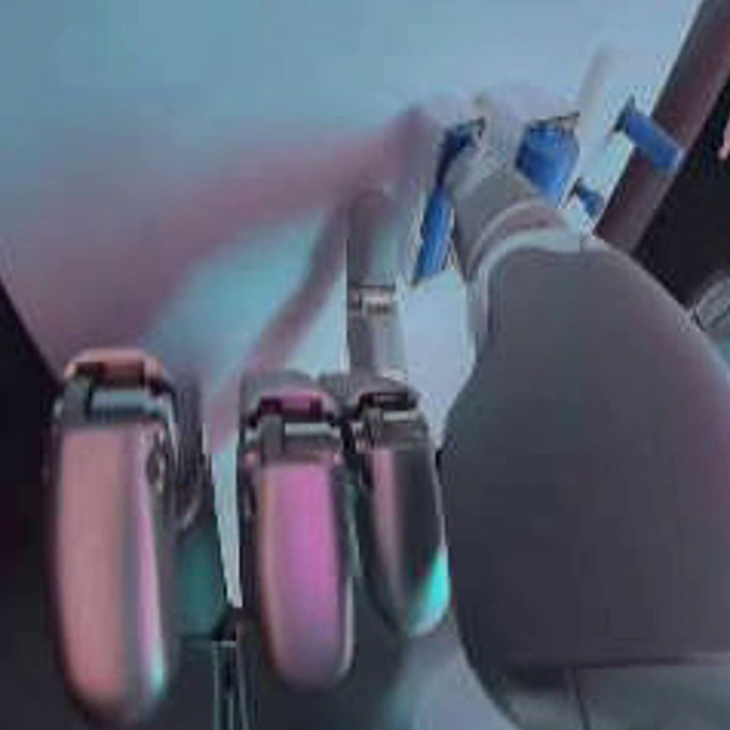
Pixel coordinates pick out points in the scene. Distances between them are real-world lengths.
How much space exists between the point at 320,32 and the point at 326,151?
0.092 ft

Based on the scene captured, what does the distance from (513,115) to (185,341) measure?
12.4 centimetres

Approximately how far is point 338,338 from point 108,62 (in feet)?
0.381

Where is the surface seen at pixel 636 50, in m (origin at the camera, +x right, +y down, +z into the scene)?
(0.152, -0.148, 0.176)

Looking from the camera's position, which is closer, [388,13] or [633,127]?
[388,13]

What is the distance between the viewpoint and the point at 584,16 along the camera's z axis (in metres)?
0.133

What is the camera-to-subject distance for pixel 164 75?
72 millimetres

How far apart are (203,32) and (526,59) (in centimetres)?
11.8

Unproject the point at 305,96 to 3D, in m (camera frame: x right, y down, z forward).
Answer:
(-0.017, -0.053, 0.095)

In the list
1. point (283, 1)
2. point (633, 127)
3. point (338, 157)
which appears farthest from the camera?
point (633, 127)

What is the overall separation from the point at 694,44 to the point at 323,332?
1.226 feet

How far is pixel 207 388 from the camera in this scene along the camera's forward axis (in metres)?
0.134

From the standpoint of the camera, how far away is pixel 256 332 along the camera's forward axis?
135 millimetres

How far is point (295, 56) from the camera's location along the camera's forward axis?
0.087 m

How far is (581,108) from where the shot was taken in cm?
17.4

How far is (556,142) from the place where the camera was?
129 millimetres

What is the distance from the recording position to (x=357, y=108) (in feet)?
0.348

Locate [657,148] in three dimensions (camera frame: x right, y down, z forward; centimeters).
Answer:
(17.0, -10.3, 18.8)

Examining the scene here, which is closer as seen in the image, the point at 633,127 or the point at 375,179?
the point at 375,179

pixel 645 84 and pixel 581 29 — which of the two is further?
pixel 645 84

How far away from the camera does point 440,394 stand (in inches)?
11.82

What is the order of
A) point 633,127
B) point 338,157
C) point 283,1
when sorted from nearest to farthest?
point 283,1, point 338,157, point 633,127

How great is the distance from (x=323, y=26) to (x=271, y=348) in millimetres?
85
